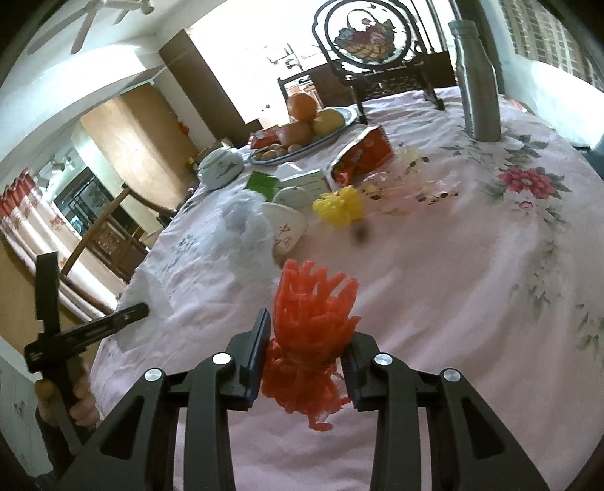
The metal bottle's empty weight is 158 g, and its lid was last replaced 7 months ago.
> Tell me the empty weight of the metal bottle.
The metal bottle weighs 158 g when empty.
> distance from camera to the spot at (332, 181) in millimeters?
The range from the camera to the spot at (332, 181) is 350 mm.
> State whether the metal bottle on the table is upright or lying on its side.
The metal bottle is standing upright.
> Estimate how far from the lens the spot at (234, 433) is. In millimeters, please.
The spot at (234, 433) has a depth from the camera of 154 mm.
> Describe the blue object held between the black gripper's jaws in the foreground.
The object between the gripper's jaws is red, not blue, and looks like a rubbery toy with many finger-like prongs.
> Farther one, the red snack bag at pixel (362, 155) or the spot at pixel (289, 227)?
Between the red snack bag at pixel (362, 155) and the spot at pixel (289, 227), the one lying at greater depth is the red snack bag.
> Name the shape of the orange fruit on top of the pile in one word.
Round
